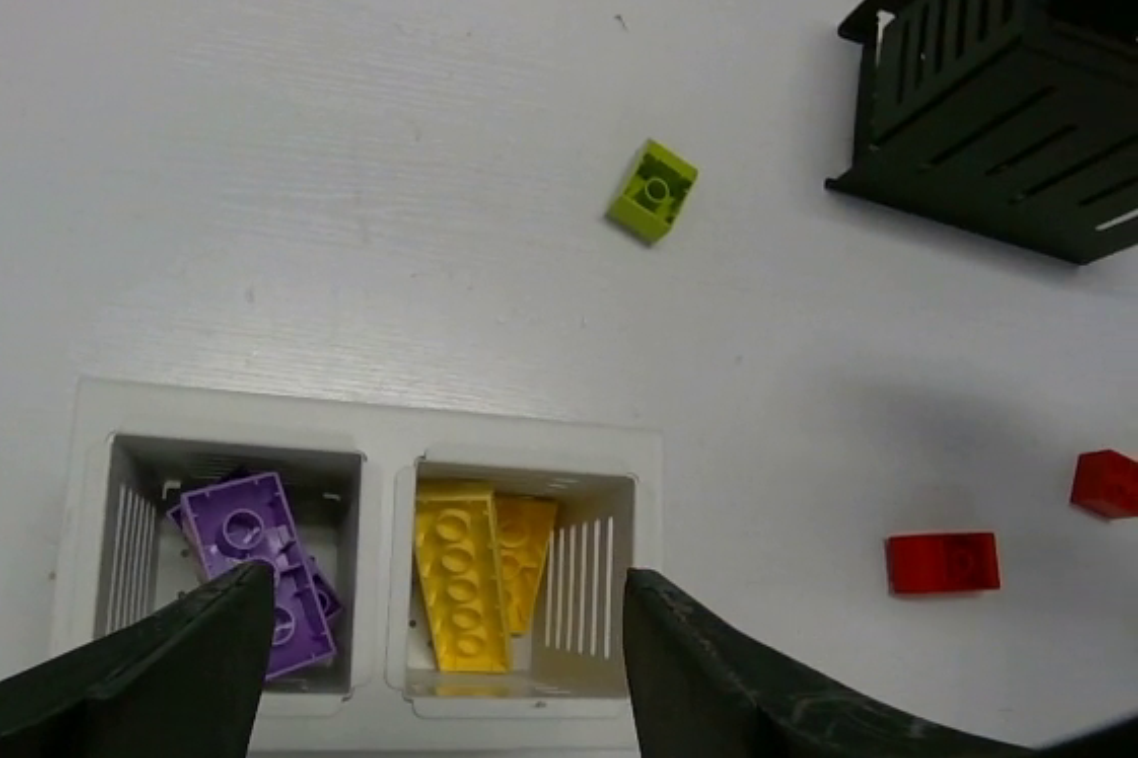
- If a robot wrongly reported which side of the yellow lego at [455, 540] the purple lego at [238, 519] is on, what did it report, right or left?
- right
- After rotating the image 180 degrees, does the yellow lego at [455, 540] appear to the left of the purple lego at [238, 519]?
- yes
- For the lime green lego at [644, 209] and the purple lego at [238, 519] to be equally far from the camera by moving only the lime green lego at [644, 209], should the lime green lego at [644, 209] go toward the camera or away from the camera?
- toward the camera
- In 'the purple lego at [238, 519] is ___ the camera than the lime green lego at [644, 209]', which phrase, farther from or closer to, would make the sentence right?
- closer to
